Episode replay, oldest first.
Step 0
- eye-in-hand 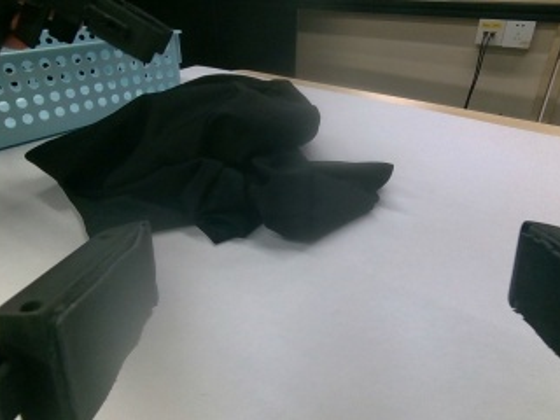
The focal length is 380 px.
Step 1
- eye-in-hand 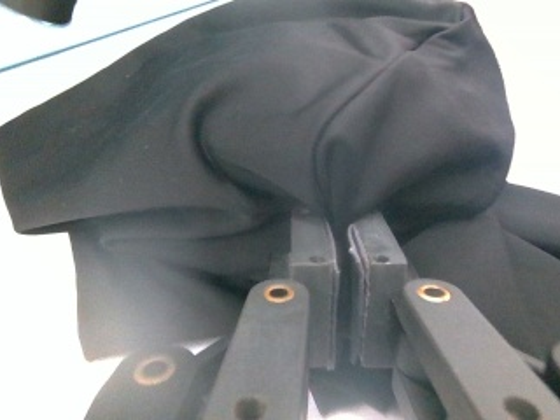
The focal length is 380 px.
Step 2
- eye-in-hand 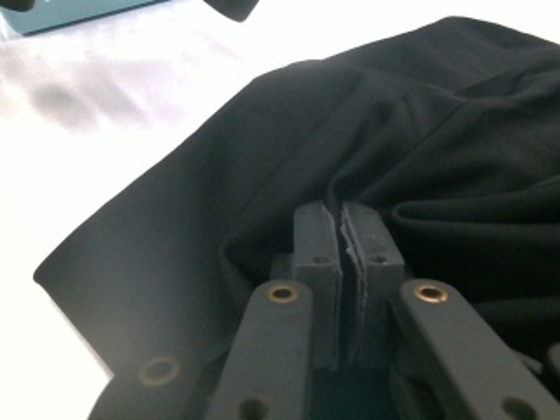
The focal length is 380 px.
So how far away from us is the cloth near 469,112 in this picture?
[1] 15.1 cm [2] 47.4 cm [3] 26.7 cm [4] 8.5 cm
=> 1
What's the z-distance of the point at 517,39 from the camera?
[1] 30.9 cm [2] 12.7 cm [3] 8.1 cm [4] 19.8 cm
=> 4
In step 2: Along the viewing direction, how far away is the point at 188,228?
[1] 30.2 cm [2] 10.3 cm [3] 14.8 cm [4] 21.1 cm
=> 3
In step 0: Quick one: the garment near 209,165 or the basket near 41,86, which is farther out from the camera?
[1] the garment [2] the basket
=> 2
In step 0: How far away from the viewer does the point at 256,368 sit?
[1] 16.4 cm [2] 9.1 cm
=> 1
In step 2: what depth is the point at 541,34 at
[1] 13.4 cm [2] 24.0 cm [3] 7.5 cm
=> 2
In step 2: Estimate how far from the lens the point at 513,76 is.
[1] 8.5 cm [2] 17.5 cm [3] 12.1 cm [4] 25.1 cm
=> 2
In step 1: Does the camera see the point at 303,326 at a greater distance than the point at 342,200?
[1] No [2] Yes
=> 1
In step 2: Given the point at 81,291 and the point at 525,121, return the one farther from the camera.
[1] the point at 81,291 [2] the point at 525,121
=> 2
